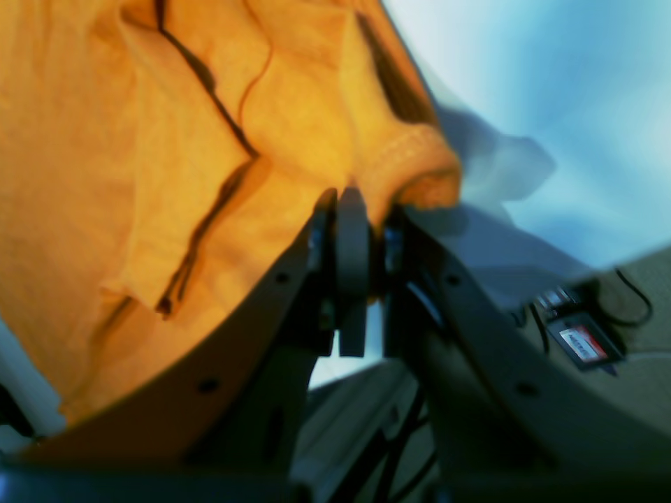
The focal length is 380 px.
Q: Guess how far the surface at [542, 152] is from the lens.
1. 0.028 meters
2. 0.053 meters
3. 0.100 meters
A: 3
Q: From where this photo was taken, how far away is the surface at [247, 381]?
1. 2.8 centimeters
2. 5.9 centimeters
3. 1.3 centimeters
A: 2
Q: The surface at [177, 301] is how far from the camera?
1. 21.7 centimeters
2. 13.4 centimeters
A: 1
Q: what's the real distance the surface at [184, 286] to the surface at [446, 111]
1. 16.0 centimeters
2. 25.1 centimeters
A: 1
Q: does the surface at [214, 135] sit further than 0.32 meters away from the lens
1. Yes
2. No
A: 2
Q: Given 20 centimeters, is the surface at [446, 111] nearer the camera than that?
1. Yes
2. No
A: 1
